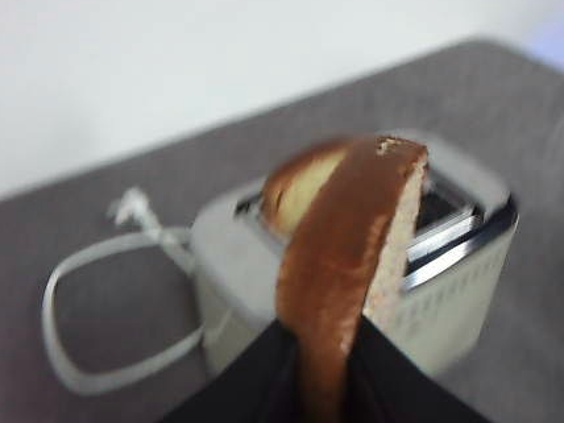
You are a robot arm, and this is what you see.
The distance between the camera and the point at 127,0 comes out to 70.8 centimeters.
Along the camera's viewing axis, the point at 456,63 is 102.3 centimeters out.
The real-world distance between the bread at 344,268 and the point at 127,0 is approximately 68.3 centimeters.
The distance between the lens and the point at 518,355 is 56.9 centimeters.
